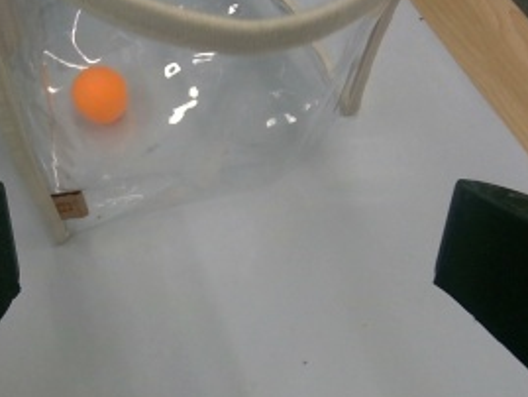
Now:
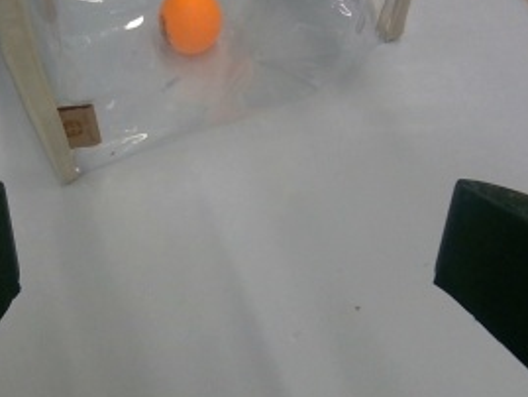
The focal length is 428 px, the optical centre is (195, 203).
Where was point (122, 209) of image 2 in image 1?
[107, 269]
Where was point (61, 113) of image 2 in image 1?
[54, 198]
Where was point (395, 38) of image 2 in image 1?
[353, 112]
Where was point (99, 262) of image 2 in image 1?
[86, 318]
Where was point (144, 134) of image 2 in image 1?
[127, 197]
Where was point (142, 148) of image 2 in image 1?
[126, 212]
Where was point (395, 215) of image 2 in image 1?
[343, 280]
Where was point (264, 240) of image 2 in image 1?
[230, 301]
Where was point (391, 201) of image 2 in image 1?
[341, 267]
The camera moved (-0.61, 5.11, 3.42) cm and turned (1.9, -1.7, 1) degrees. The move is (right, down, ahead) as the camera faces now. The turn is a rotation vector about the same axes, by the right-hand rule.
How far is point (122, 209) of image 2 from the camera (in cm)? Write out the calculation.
Same point in image 1: (107, 269)
Lens distortion: small
With the camera's turn undone = (107, 269) rotated by (-1.9, 1.7, -1) degrees = (121, 285)
Disparity in y = 285 − 209 = 76 px
Pixels from centre = 285 − 203 = 82 px
Depth = (focal length × move down − pixels from centre × move ahead) ÷ disparity = (428 × 5.11 − 82 × 3.42) ÷ 76 = (2187.08 − 280.44) ÷ 76 = 1906.64 ÷ 76 = 25.1 cm
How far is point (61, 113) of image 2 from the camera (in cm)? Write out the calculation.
Same point in image 1: (54, 198)
Lens distortion: small
With the camera's turn undone = (54, 198) rotated by (-1.9, 1.7, -1) degrees = (68, 215)
Disparity in y = 215 − 113 = 102 px
Pixels from centre = 215 − 203 = 12 px
Depth = (focal length × move down − pixels from centre × move ahead) ÷ disparity = (428 × 5.11 − 12 × 3.42) ÷ 102 = (2187.08 − 41.04) ÷ 102 = 2146.04 ÷ 102 = 21.0 cm
